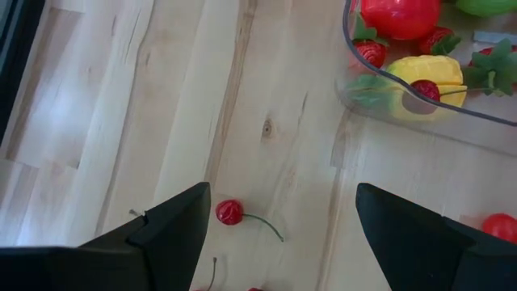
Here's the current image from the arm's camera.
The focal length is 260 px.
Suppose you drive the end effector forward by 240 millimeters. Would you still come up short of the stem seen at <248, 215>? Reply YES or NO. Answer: NO
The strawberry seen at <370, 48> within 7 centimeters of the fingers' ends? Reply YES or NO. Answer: NO
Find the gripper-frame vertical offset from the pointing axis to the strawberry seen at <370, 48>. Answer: 5.9 centimeters up
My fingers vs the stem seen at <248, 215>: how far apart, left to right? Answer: 2.2 centimeters to the left
